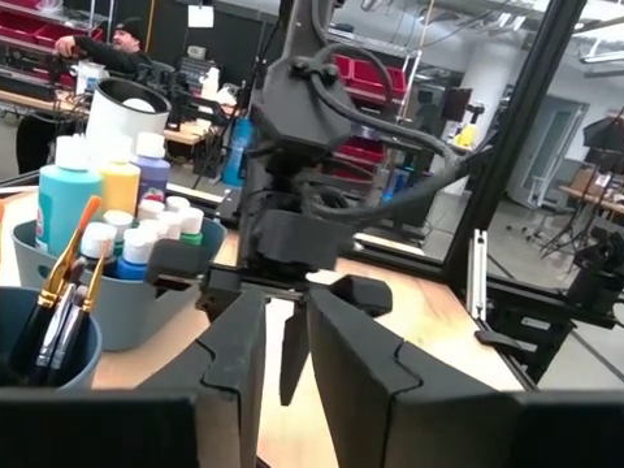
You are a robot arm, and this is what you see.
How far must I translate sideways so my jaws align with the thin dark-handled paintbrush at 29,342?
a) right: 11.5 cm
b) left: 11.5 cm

b) left: 11.5 cm

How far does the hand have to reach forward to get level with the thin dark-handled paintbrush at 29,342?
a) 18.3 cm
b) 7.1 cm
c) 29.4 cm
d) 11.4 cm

b) 7.1 cm

